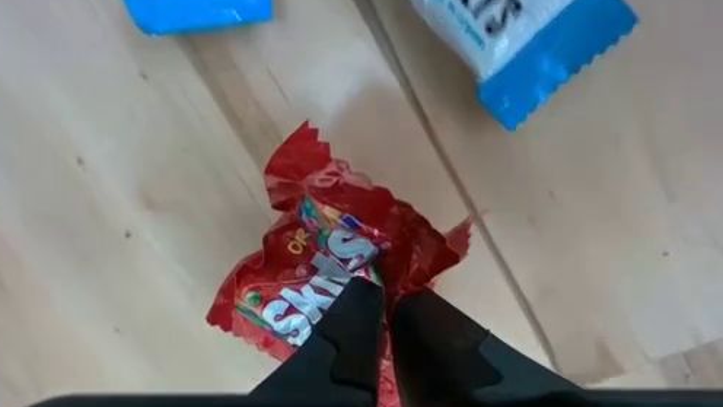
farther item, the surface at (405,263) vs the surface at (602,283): the surface at (602,283)
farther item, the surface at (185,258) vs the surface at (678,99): the surface at (185,258)
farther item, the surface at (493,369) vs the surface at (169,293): the surface at (169,293)
